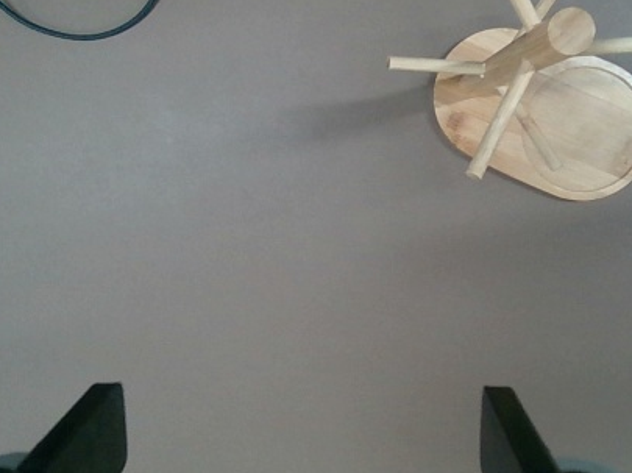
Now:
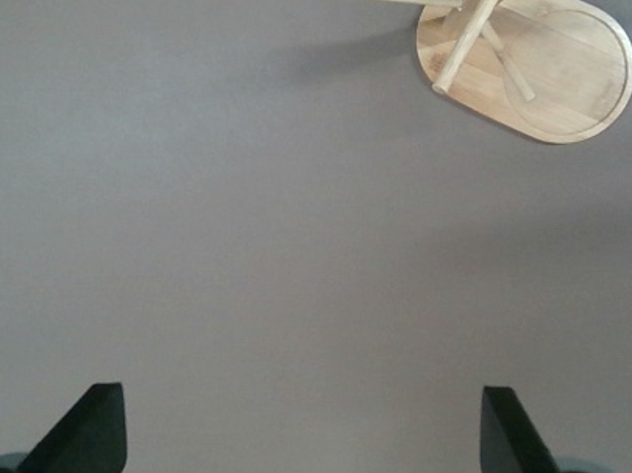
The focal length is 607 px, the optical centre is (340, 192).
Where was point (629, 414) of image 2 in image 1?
out of view
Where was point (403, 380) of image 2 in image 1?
[423, 442]
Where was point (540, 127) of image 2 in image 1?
[560, 184]
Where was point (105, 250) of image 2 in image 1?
[117, 313]
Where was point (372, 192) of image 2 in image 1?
[389, 252]
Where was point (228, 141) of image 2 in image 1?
[243, 201]
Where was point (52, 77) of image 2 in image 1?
[63, 137]
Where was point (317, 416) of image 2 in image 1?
out of view
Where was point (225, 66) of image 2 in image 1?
[239, 125]
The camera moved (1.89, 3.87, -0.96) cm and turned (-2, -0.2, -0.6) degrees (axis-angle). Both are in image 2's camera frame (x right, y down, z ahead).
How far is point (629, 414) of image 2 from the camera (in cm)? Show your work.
In image 1: out of view, so can't triangulate
Estimated depth ≈ 63.3 cm
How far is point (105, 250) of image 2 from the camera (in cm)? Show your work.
In image 1: (117, 313)
Lens distortion: small
Corrected for the turn = (117, 313) rotated by (2, 0.2, 0.6) degrees = (120, 289)
Parallax in y = 289 - 250 = 39 px
Pixels from centre = 289 - 192 = 97 px
Depth = (focal length * move down - pixels from centre * move ahead) / parallax = (607 * 3.87 - 97 * (-0.96)) / 39 = (2349.09 - (-93.12)) / 39 = 2442.21 / 39 = 62.6 cm
